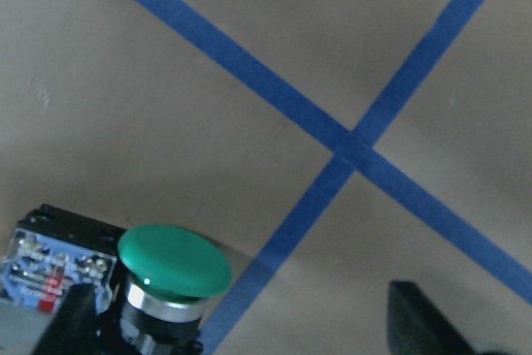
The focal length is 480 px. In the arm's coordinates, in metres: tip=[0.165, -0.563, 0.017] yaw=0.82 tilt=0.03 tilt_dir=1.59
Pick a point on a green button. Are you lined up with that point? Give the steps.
Green button: at (173, 265)
Spot straight below the gripper: (239, 268)
Gap right in the image ≈ -0.023 m
Gap up in the image ≈ 0.016 m
Image right, in the arm's axes = (cos(yaw), sin(yaw)) = (cos(0.82), sin(0.82)) = (0.682, 0.731)
Image up, in the arm's axes = (-sin(yaw), cos(yaw)) = (-0.731, 0.682)
Move = gap right × image right + gap up × image up = -0.023 × (0.682, 0.731) + 0.016 × (-0.731, 0.682) = (-0.027, -0.006) m
New position = tip + move = (0.165, -0.563) + (-0.027, -0.006) = (0.138, -0.569) m
Length of the move = √((-0.027)² + (-0.006)²) = 0.028 m
Lined up (within 0.02 m)? 0.028 ≥ 0.02, so no
